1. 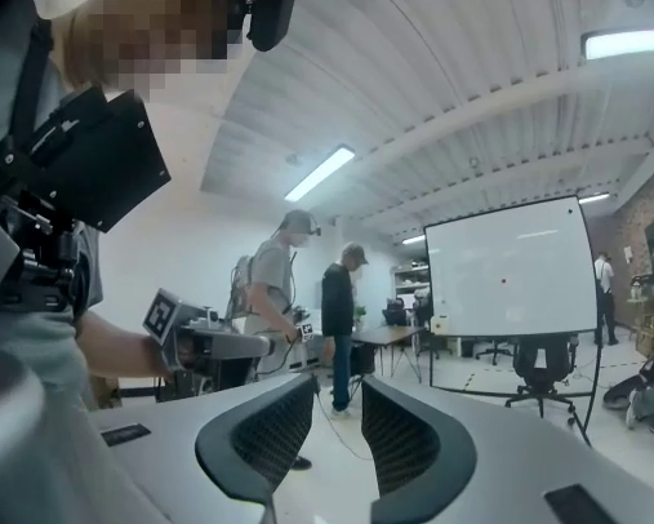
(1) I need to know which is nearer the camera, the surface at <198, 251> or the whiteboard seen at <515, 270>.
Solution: The whiteboard seen at <515, 270>
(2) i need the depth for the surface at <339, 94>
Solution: ~1.61 metres
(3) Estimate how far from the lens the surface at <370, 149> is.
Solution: ~2.38 metres
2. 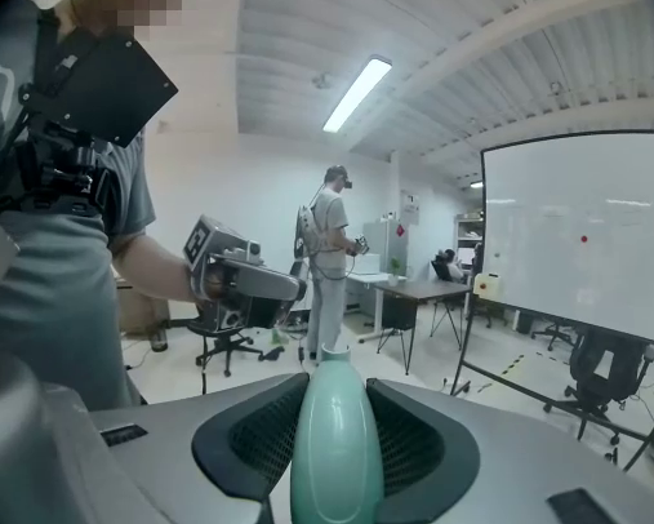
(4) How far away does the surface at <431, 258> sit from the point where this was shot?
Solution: ~3.94 metres
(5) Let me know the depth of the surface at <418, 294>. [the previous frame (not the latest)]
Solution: ~3.53 metres
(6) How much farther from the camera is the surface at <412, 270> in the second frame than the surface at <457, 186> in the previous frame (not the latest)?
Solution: 0.71 metres
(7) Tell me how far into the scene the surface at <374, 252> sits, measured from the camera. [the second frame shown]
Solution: ~3.14 metres
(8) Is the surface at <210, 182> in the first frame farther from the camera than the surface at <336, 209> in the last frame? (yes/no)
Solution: Yes
